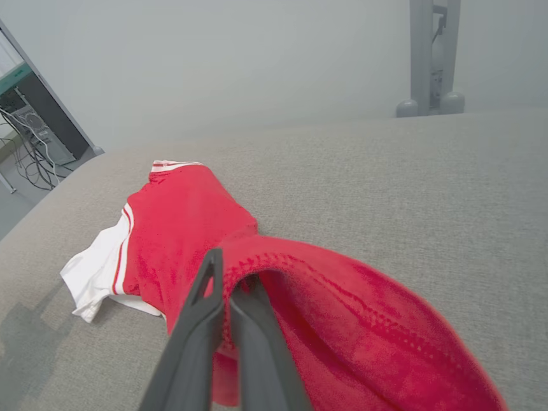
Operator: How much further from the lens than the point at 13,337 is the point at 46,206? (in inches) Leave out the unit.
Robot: 8.5
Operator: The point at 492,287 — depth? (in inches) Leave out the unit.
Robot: 8.9
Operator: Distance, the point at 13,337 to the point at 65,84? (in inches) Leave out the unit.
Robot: 33.0
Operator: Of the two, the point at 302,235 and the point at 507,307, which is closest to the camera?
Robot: point at 507,307
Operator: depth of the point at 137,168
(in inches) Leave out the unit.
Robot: 20.5
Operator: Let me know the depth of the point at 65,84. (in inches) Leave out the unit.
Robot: 34.8
